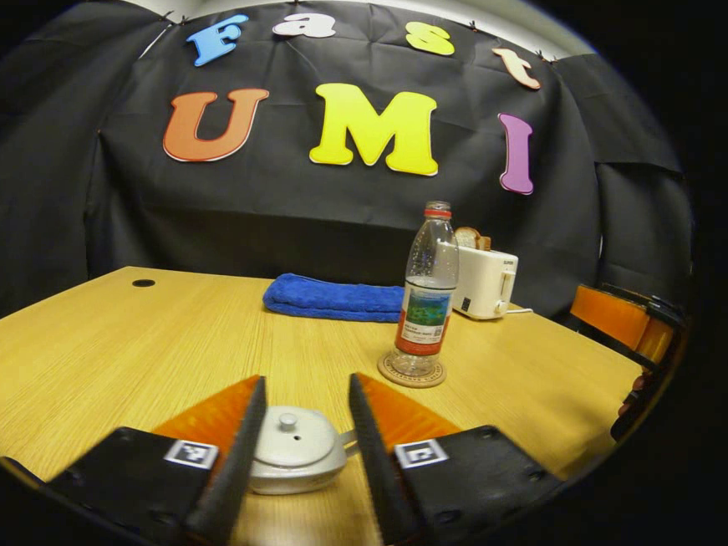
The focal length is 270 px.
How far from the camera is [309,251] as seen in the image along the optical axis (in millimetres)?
615

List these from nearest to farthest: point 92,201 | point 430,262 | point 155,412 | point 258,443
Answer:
point 258,443
point 155,412
point 430,262
point 92,201

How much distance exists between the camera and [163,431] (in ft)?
0.206

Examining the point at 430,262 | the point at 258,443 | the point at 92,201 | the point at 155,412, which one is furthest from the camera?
the point at 92,201

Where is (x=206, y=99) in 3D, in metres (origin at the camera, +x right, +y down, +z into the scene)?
(-0.412, -0.571, 0.508)

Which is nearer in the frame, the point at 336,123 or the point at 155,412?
the point at 155,412

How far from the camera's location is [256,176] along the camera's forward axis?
0.559 meters

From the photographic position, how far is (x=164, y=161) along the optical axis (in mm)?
502

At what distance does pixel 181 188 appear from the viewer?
0.522m

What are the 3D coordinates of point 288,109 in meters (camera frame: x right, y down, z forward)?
(-0.170, -0.483, 0.553)

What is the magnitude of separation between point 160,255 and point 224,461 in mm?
707

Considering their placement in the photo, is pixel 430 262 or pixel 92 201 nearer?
pixel 430 262

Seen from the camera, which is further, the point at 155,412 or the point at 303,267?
the point at 303,267

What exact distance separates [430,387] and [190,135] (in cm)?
80.8

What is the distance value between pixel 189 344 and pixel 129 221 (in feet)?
1.875

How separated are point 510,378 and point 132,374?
438 millimetres

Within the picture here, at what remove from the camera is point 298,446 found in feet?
0.311

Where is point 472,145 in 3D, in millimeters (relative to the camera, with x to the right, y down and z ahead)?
(333, -405, 644)

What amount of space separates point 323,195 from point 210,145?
0.342 metres

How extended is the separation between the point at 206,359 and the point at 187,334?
0.221ft

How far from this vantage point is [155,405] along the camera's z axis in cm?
14.5

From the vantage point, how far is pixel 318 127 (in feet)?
1.874

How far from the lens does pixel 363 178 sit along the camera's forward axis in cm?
60.8
